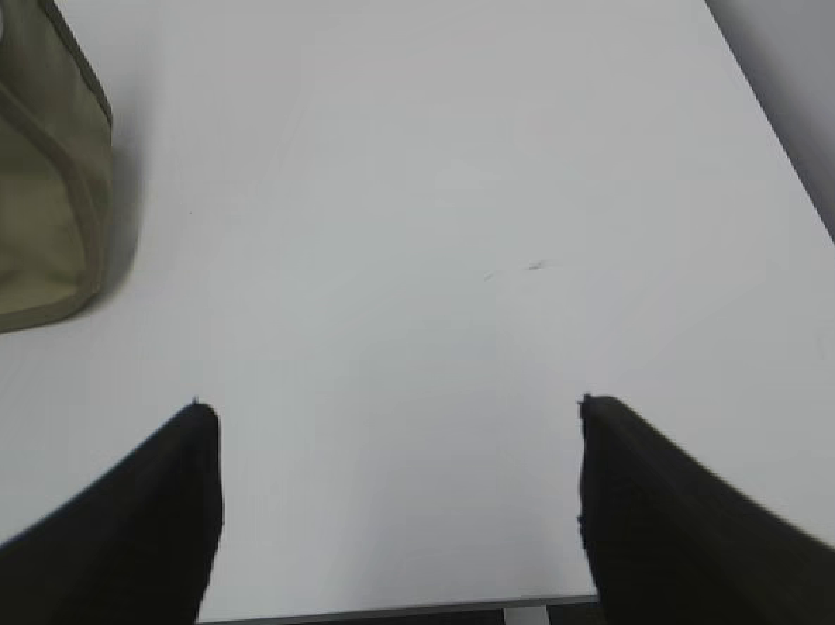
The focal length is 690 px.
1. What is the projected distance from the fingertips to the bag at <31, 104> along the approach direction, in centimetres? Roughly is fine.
27 cm.
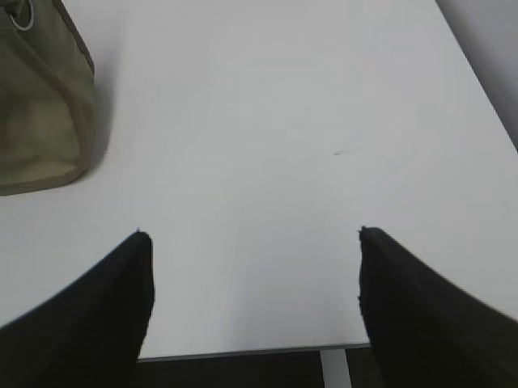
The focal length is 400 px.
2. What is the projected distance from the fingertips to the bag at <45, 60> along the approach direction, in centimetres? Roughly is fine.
26 cm.
